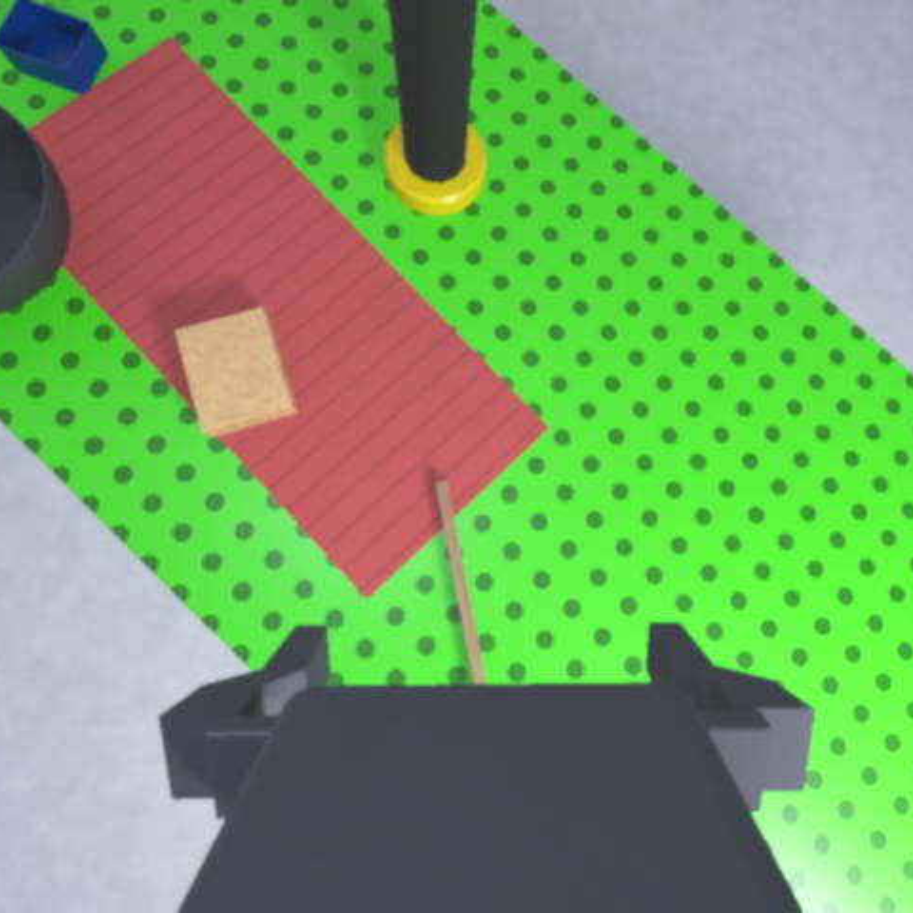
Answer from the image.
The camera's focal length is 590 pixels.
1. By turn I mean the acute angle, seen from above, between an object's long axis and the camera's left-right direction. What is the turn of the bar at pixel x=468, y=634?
79 degrees
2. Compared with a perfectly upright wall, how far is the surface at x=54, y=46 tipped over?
90 degrees
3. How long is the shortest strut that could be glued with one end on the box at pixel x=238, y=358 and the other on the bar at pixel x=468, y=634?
0.128 meters
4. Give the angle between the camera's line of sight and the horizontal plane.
80 degrees
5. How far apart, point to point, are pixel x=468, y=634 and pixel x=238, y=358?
0.282 meters
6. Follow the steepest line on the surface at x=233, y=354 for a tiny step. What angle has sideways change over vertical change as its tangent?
90 degrees
